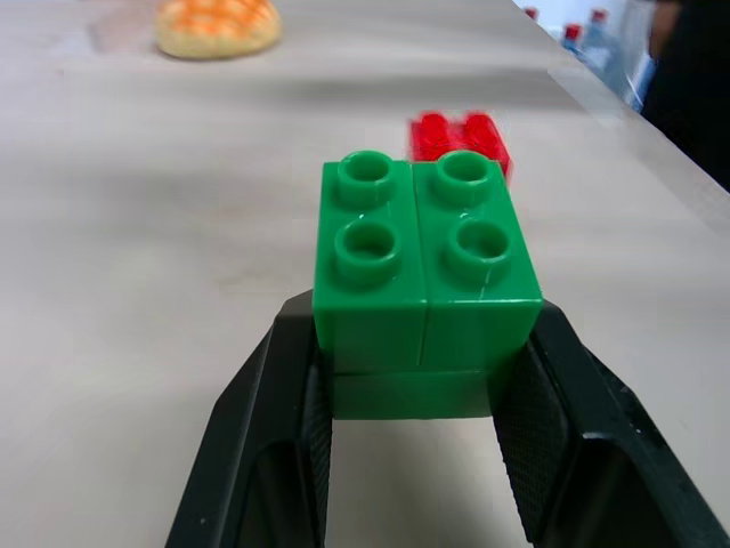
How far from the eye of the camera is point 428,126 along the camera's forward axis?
147 millimetres

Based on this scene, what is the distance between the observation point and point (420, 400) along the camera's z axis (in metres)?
0.079

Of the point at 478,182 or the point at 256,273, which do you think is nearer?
the point at 478,182

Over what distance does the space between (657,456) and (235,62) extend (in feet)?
1.012

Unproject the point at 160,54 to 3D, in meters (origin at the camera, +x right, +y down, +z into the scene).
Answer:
(-0.140, -0.153, 0.304)

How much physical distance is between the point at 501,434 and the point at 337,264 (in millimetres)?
46

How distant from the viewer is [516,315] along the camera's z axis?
65 millimetres

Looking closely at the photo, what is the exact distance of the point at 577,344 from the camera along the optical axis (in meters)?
0.068

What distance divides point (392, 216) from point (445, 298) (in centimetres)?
1.9

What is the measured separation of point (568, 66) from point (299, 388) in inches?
13.07

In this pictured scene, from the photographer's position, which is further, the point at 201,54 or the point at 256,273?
the point at 201,54

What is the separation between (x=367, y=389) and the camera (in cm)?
7.7

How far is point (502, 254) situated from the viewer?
66 millimetres

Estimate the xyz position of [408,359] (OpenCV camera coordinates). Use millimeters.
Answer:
(7, 13, 72)

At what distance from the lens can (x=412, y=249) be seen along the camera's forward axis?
2.76 inches

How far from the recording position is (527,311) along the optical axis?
6.5 centimetres

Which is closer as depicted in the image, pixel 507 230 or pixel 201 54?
pixel 507 230

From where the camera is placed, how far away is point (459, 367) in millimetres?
73

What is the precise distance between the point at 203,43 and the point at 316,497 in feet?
0.966

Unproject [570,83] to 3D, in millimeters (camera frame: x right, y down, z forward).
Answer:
(131, -123, 283)

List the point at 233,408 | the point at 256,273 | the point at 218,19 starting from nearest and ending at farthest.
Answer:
the point at 233,408 < the point at 256,273 < the point at 218,19

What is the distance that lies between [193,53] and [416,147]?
21.6 centimetres

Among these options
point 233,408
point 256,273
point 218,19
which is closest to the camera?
point 233,408
